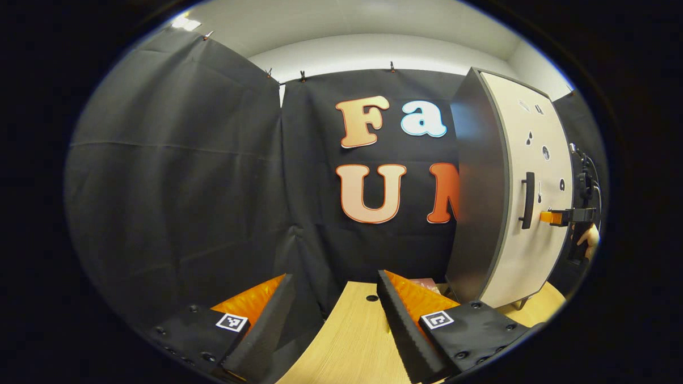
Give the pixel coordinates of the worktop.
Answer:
[351, 338]

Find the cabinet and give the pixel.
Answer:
(510,191)

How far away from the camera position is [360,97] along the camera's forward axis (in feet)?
2.845

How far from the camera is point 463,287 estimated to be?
42.4 centimetres

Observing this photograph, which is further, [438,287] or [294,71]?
[294,71]

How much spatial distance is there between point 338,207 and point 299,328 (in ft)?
2.823

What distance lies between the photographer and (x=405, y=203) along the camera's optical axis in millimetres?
813

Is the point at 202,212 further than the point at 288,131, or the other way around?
the point at 288,131

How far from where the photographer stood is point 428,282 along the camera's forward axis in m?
0.591

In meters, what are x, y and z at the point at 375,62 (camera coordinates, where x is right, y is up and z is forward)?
(0.227, 0.935, 0.865)

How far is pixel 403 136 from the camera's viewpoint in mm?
814

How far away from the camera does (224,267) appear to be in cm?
49.6

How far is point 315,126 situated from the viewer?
3.058ft

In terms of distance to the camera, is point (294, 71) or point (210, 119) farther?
point (294, 71)

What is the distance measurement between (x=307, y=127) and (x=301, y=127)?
0.035 metres

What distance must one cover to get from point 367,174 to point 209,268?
0.806m

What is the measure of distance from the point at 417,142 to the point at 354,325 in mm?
933

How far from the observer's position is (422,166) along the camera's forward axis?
0.783m

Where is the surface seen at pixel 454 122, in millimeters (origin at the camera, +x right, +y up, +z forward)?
(466, 323, 588)
